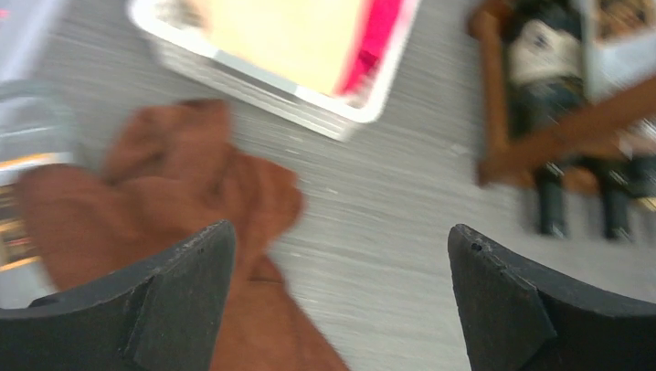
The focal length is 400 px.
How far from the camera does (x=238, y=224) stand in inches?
12.76

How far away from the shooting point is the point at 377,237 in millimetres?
398

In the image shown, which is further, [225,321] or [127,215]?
[225,321]

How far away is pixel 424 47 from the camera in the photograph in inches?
18.66

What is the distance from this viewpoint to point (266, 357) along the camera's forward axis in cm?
33.2

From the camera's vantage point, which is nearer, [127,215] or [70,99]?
[127,215]

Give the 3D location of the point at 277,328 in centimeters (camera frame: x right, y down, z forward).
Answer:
(-4.3, 12.2, 34.0)

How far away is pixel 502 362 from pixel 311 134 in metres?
0.333

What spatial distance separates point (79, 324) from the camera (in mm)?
66

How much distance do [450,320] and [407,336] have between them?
0.051m

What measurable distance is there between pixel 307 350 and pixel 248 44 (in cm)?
26.9

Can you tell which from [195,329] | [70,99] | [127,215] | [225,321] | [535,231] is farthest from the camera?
[535,231]

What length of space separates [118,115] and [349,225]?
238 mm

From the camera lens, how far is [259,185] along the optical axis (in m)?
0.345

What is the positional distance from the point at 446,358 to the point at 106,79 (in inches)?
16.53

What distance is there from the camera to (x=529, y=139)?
36.4 cm

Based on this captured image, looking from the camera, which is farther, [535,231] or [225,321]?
[535,231]

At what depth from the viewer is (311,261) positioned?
37.5cm

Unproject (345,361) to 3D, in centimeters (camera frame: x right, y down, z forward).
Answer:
(1.7, 16.0, 35.9)

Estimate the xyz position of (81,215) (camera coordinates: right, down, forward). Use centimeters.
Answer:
(-17.1, 2.1, 28.1)

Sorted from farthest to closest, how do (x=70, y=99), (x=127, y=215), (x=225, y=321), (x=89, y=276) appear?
(x=70, y=99)
(x=225, y=321)
(x=127, y=215)
(x=89, y=276)

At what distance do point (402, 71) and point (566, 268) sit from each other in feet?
0.972

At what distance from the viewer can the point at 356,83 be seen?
1.258 feet
